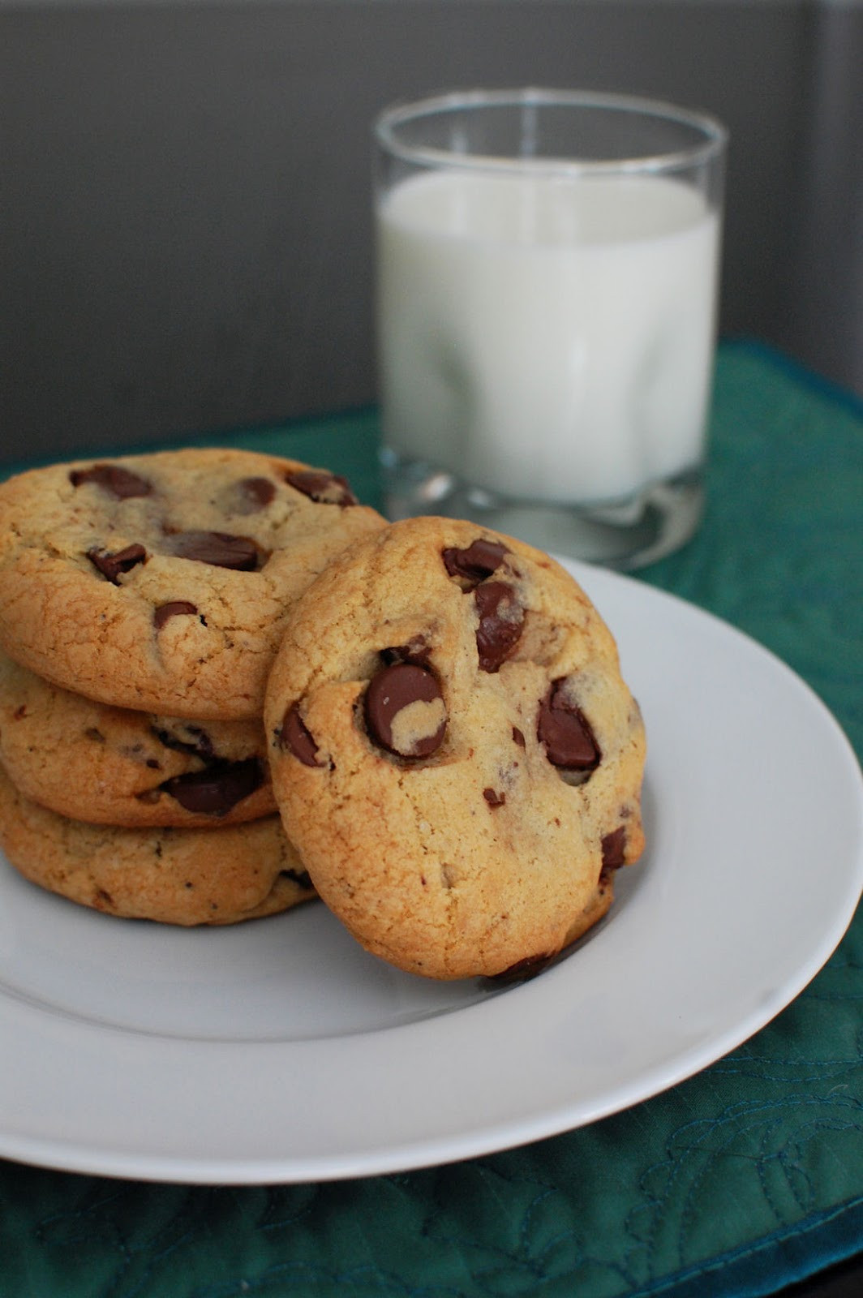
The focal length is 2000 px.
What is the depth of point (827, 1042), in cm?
31.9
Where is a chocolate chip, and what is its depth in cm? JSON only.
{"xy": [216, 787], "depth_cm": 33.0}
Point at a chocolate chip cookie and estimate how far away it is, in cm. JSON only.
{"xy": [456, 748], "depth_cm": 31.3}
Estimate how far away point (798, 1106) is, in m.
0.309
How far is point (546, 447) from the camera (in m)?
0.436
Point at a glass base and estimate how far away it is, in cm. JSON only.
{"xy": [551, 518], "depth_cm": 44.4}
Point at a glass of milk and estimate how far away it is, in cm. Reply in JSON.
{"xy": [549, 315], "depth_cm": 42.2}
